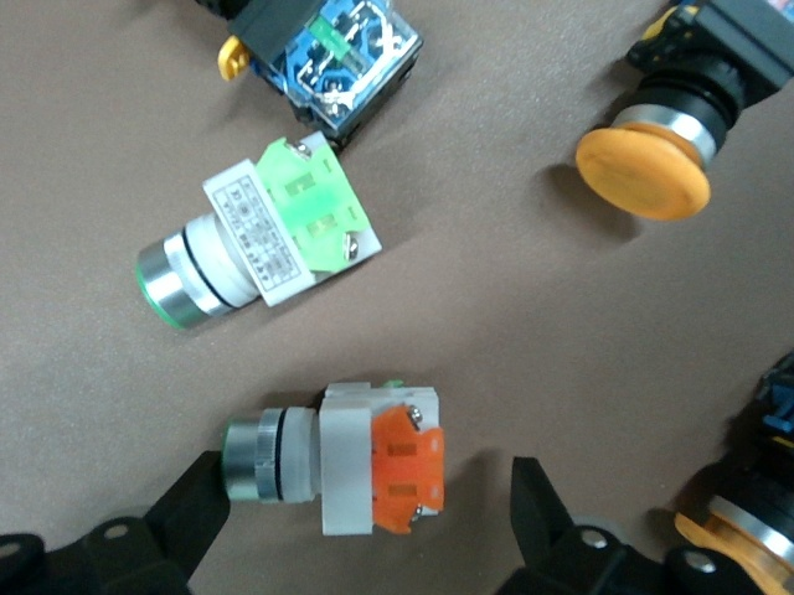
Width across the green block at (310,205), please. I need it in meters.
0.019 m

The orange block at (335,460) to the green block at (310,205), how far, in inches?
2.7 in

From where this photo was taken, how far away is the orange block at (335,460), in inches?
5.1 in

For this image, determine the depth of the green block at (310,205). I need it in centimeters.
12.3 cm

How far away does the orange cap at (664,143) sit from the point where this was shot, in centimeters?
12.4 cm

